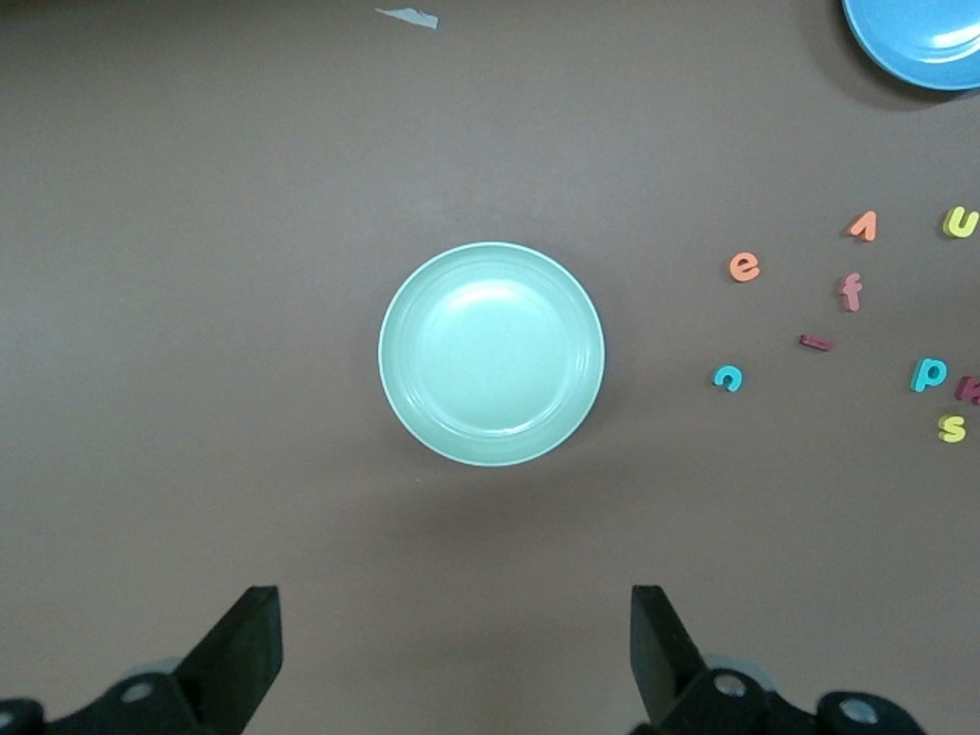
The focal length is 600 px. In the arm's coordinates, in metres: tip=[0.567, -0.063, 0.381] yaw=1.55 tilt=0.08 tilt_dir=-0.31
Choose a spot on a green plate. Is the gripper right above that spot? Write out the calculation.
Green plate: at (492, 352)
Spot straight below the gripper: (492, 375)
Gap right in the image ≈ 0.001 m
Gap up in the image ≈ 0.020 m
Image right, in the arm's axes = (cos(yaw), sin(yaw)) = (cos(1.55), sin(1.55)) = (0.021, 1.000)
Image up, in the arm's axes = (-sin(yaw), cos(yaw)) = (-1.000, 0.021)
Move = gap right × image right + gap up × image up = 0.001 × (0.021, 1.000) + 0.020 × (-1.000, 0.021) = (-0.020, 0.001) m
Goal = tip + move = (0.567, -0.063) + (-0.020, 0.001) = (0.547, -0.062) m
Length of the move = √((-0.020)² + 0.001²) = 0.02002 m
Lined up (within 0.02 m)? 0.02002 ≥ 0.02, so no
